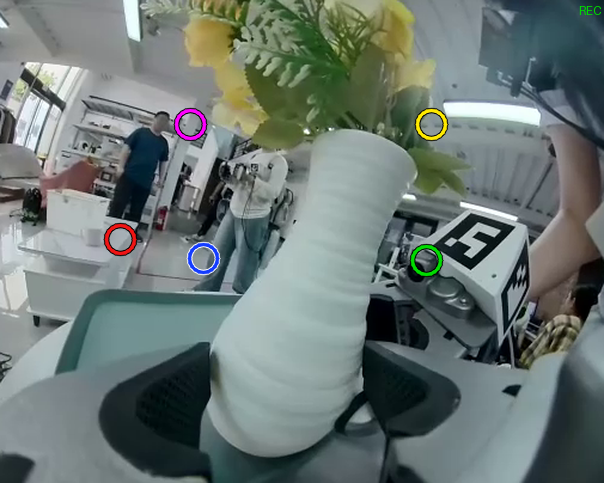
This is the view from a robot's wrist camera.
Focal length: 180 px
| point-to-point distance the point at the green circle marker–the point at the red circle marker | 133 centimetres |
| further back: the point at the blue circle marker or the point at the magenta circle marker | the point at the magenta circle marker |
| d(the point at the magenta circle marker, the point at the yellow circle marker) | 390 centimetres |
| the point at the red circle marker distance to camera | 77 centimetres |
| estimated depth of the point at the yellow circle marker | 203 centimetres |
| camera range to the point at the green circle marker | 14 centimetres |
